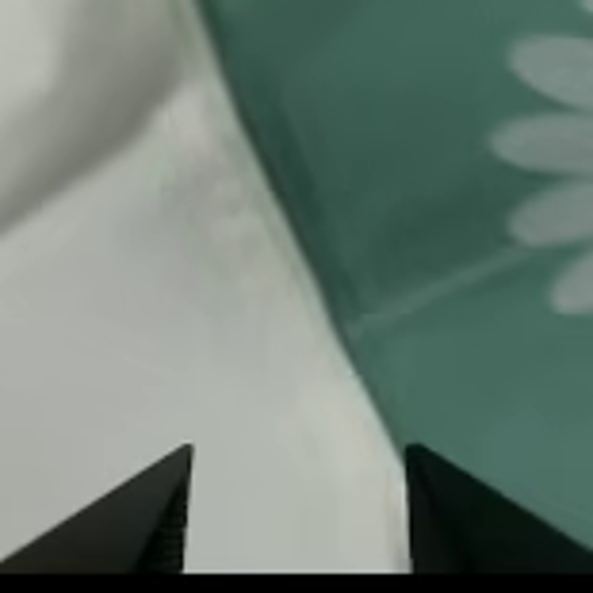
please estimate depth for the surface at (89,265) 298 mm
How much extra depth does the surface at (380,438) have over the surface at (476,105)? 48 mm
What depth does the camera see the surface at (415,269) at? 234 mm
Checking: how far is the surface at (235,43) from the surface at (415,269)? 79 mm
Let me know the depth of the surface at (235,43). 241 mm
